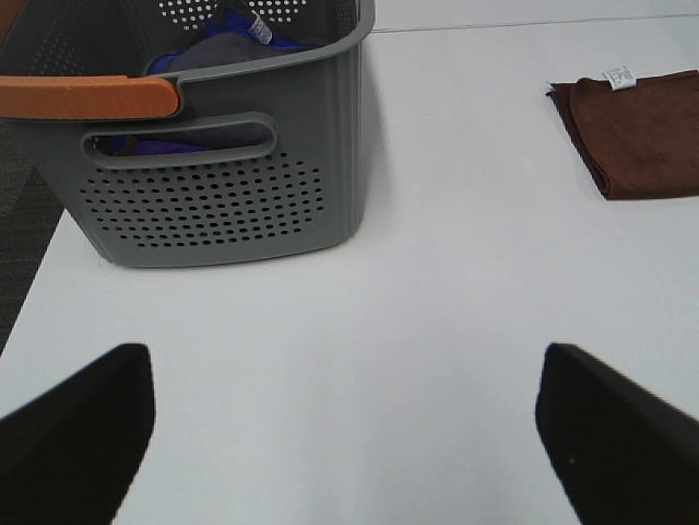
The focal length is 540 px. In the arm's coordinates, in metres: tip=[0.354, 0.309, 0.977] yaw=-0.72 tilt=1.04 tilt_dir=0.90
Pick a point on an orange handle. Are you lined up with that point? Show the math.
Orange handle: pixel (87, 96)
Where the gripper would land if lowered vertically: below the image
Error right in the image ≈ -0.150 m
Error up in the image ≈ 0.203 m
Image right, in the arm's axes = (cos(yaw), sin(yaw)) = (cos(-0.72), sin(-0.72)) = (0.752, -0.659)
Image up, in the arm's axes = (-sin(yaw), cos(yaw)) = (0.659, 0.752)
Move = error right × image right + error up × image up = -0.150 × (0.752, -0.659) + 0.203 × (0.659, 0.752) = (0.021, 0.252) m
Target = tip + move = (0.354, 0.309) + (0.021, 0.252) = (0.375, 0.561) m
Length of the move = √(0.021² + 0.252²) = 0.253 m
Lined up (within 0.02 m)? 0.253 ≥ 0.02, so no
